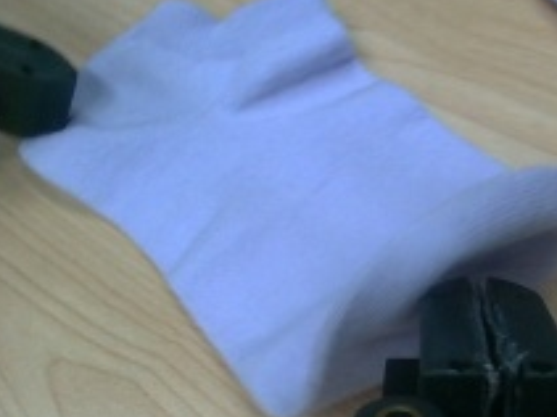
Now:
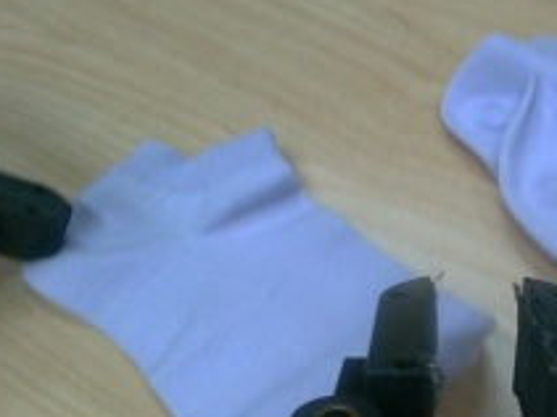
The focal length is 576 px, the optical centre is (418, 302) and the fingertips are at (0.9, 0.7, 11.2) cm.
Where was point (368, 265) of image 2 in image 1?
[439, 154]
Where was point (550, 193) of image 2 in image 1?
out of view
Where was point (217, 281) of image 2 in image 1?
[252, 168]
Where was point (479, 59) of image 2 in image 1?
out of view
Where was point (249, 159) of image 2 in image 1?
[292, 22]
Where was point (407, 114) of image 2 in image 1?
out of view
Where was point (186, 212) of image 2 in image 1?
[215, 84]
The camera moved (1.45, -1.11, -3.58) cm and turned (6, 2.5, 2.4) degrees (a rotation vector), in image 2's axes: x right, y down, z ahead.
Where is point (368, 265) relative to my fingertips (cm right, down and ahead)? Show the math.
Same point in image 1: (439, 154)
Lens distortion: small
Corrected for the turn = (439, 154) rotated by (-6, -2.5, -2.4) degrees = (409, 217)
Disparity in y = 217 − 265 = -48 px
Pixels from centre = 217 − 302 = -85 px
Depth = (focal length × move down − pixels from centre × move ahead) ÷ disparity = (576 × (-1.11) − (-85) × (-3.58)) ÷ (-48) = (-639.36 − 304.3) ÷ (-48) = -943.66 ÷ (-48) = 19.7 cm
Right of the camera = (x − centre x) × depth ÷ focal length = (368 − 418) × 19.7 ÷ 576 = -1.7 cm
Down from the camera = (y − centre y) × depth ÷ focal length = (265 − 302) × 19.7 ÷ 576 = -1.3 cm
Offset = (right, down, depth) − fingertips = (-1.7, -1.3, 19.7) − (0.9, 0.7, 11.2) = (-2.6, -2.0, 8.5) cm
Would the fingertips close on that exact spot? no
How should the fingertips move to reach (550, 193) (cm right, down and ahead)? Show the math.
Same point in image 1: out of view, so can't triangulate
Estimated depth ≈ 18.8 cm
Right of the camera = (x − centre x) × depth ÷ focal length = (550 − 418) × 18.8 ÷ 576 = 4.3 cm
Down from the camera = (y − centre y) × depth ÷ focal length = (193 − 302) × 18.8 ÷ 576 = -3.6 cm
Offset = (right, down, depth) − fingertips = (4.3, -3.6, 18.8) − (0.9, 0.7, 11.2) = (3.4, -4.3, 7.6) cm
Would the fingertips close on that exact spot? no
